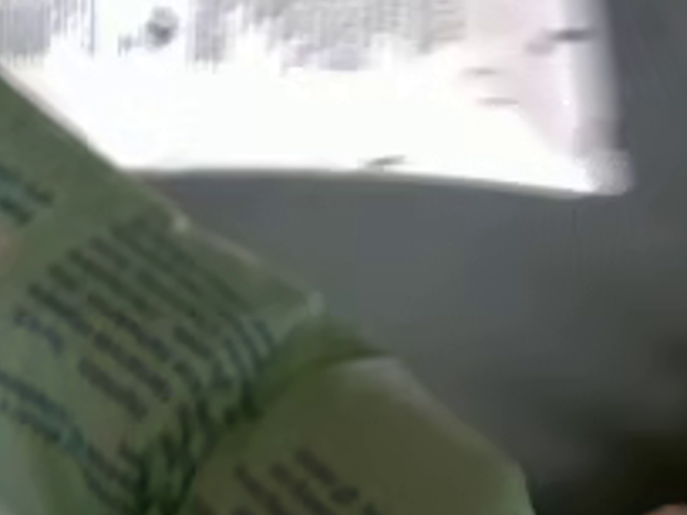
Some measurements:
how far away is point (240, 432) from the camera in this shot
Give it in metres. 0.085 metres
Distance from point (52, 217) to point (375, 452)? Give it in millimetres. 37 millimetres
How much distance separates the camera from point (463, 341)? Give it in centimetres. 28.3 centimetres
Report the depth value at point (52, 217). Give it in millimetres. 97 millimetres
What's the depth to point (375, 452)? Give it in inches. 3.3 inches
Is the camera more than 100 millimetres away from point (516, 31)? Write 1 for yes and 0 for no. 1
